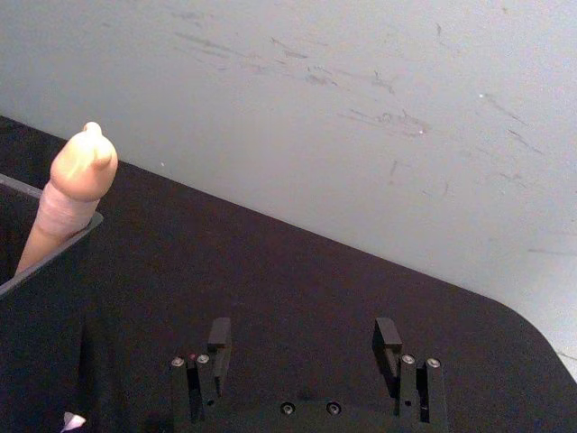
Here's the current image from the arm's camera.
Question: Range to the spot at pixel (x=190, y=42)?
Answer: 35.7 centimetres

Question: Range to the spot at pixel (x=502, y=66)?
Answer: 32.5 centimetres

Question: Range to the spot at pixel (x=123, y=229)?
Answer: 31.7 centimetres

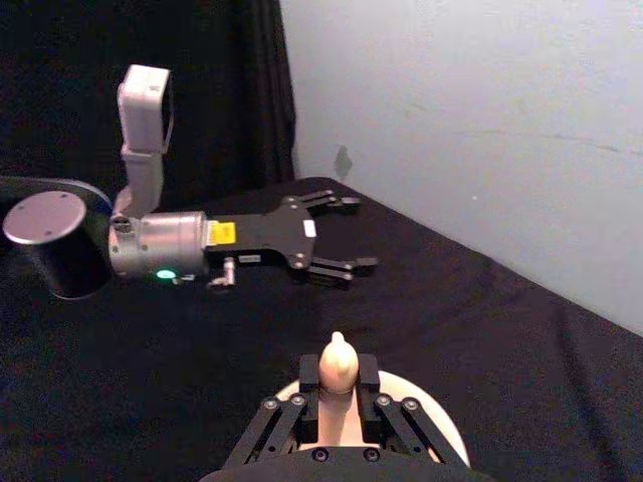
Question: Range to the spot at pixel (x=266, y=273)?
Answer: 54.3 centimetres

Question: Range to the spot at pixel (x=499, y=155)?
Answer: 48.5 centimetres

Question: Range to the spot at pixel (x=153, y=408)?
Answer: 34.9 centimetres

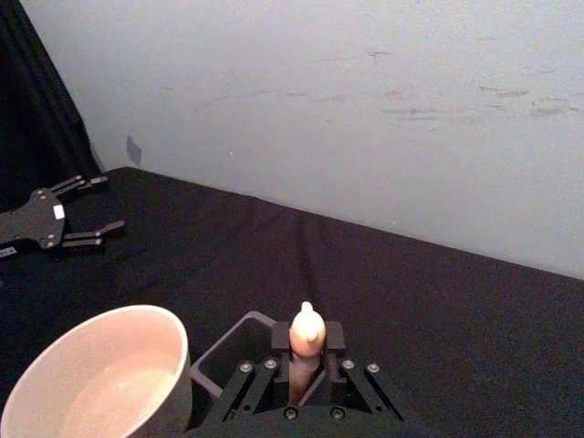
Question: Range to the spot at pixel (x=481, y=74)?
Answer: 32.0 centimetres

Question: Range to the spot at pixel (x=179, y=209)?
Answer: 62.3 centimetres

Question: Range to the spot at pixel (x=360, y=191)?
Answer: 47.2 centimetres

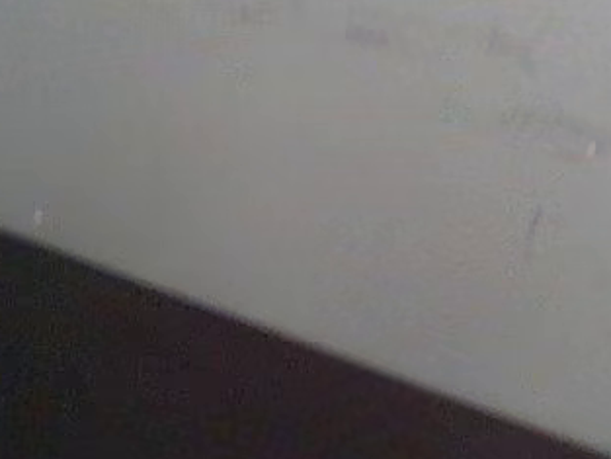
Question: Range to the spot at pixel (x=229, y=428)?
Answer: 33.3 centimetres

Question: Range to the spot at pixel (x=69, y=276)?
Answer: 40.2 centimetres

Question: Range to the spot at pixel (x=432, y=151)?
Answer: 38.5 centimetres

